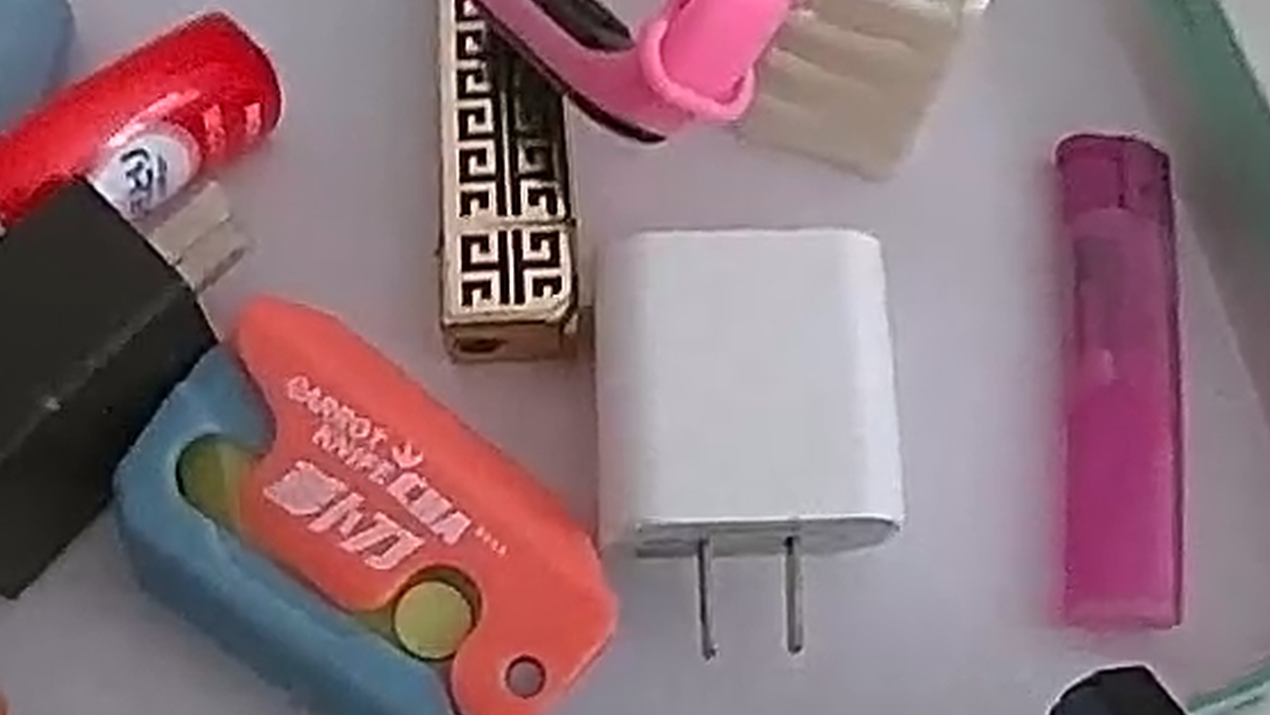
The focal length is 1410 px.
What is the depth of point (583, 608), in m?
0.184
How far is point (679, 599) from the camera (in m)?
0.205
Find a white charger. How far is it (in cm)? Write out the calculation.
Location: (745, 346)
Edges: (599, 446), (898, 438)
Size in the image = sqrt((898 - 599)**2 + (446 - 438)**2) = 299 px
Actual size ~ 4.2 cm
Distance = focal length * actual size / size in the image = 1410 * 4.2 / 299 = 19.8 cm
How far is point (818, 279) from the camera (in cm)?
19.4
